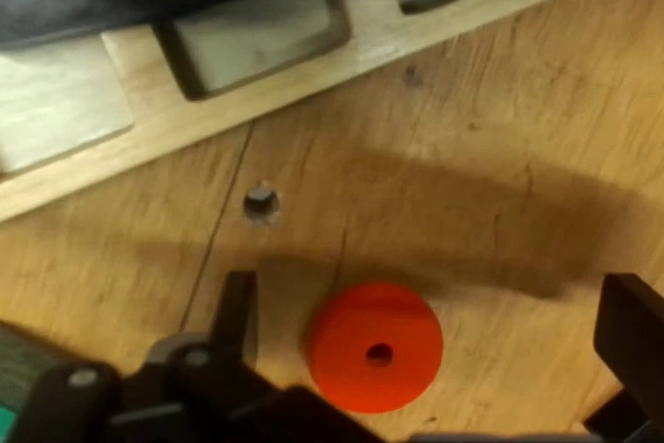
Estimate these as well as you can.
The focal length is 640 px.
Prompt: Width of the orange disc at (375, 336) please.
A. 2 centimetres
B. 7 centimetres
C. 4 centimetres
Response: C. 4 centimetres

